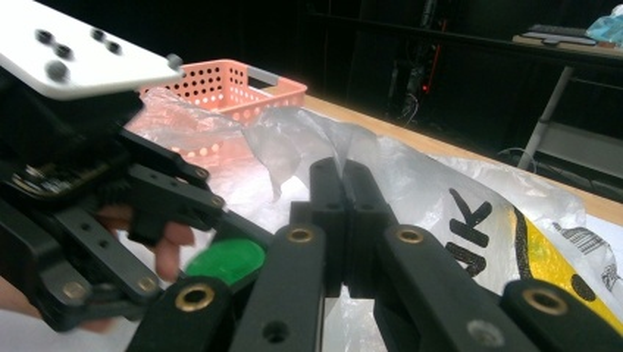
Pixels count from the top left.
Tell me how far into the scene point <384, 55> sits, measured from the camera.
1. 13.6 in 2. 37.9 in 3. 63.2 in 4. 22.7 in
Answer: 3.
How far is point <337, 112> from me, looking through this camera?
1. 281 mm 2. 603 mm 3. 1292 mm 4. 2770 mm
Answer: 2.
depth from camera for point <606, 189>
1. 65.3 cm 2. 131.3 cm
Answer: 2.
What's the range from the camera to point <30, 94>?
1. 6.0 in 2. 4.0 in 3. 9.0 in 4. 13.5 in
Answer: 2.
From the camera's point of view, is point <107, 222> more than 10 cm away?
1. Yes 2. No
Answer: 1.
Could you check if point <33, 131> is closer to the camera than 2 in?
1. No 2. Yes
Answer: 1.
